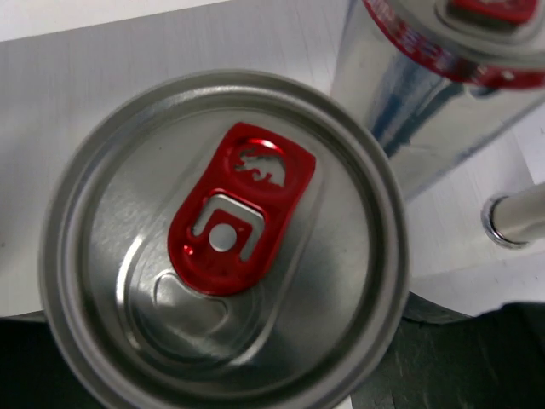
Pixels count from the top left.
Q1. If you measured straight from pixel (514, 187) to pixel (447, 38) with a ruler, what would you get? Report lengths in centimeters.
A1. 15.7cm

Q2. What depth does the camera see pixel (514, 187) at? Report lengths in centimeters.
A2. 18.2cm

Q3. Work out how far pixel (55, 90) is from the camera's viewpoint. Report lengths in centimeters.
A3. 20.1cm

